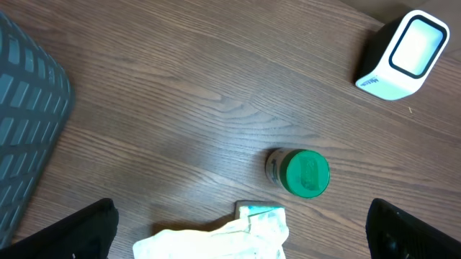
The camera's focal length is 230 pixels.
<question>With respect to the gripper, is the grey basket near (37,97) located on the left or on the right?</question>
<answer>left</answer>
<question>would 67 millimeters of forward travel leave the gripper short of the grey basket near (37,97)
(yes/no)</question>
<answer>yes</answer>
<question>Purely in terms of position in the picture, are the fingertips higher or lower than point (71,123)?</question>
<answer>lower</answer>
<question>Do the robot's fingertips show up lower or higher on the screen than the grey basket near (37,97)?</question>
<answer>lower</answer>
